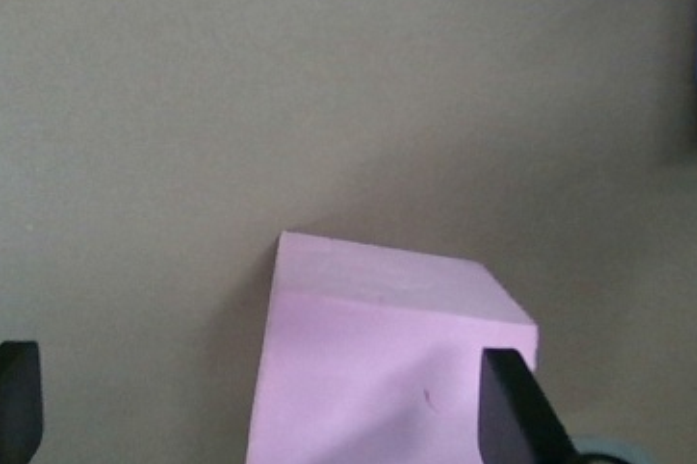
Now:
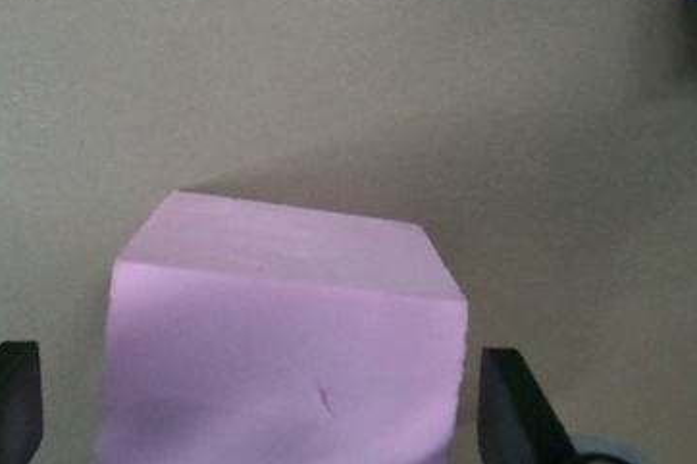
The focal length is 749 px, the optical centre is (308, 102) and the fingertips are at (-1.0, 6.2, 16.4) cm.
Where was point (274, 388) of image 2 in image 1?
[391, 390]
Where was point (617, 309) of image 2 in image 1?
[637, 333]
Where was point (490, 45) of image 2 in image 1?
[539, 119]
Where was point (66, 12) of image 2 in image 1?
[200, 83]
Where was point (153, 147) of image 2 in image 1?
[266, 194]
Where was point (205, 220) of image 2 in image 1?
[320, 257]
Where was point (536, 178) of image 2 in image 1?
[573, 226]
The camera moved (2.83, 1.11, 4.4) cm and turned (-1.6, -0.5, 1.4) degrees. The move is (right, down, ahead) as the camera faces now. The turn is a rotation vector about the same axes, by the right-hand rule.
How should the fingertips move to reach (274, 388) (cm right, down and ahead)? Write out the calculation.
In image 1: (391, 390)
Lens distortion: small
Corrected for the turn = (391, 390) rotated by (1.6, 0.5, -1.4) degrees = (403, 364)
Shift in x = 403 - 274 = 129 px
Pixels from centre = 403 - 308 = 95 px
Depth = (focal length * move right - pixels from centre * move ahead) / shift = (749 * 2.83 - 95 * 4.4) / 129 = (2119.67 - 418) / 129 = 1701.67 / 129 = 13.2 cm
Right of the camera = (x - centre x) * depth / focal length = (274 - 308) * 13.2 / 749 = -0.6 cm
Down from the camera = (y - centre y) * depth / focal length = (388 - 102) * 13.2 / 749 = 5.0 cm
Offset = (right, down, depth) - fingertips = (-0.6, 5.0, 13.2) - (-1.0, 6.2, 16.4) = (0.4, -1.2, -3.2) cm
Would the fingertips close on that exact spot? maybe
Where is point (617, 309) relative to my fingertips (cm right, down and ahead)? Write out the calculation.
In image 1: (637, 333)
Lens distortion: small, but the shift is too small to rely on once the turn is undone
Depth ≈ 19.2 cm
Right of the camera = (x - centre x) * depth / focal length = (617 - 308) * 19.2 / 749 = 7.9 cm
Down from the camera = (y - centre y) * depth / focal length = (309 - 102) * 19.2 / 749 = 5.3 cm
Offset = (right, down, depth) - fingertips = (7.9, 5.3, 19.2) - (-1.0, 6.2, 16.4) = (8.9, -0.9, 2.8) cm
Would the fingertips close on that exact spot? no
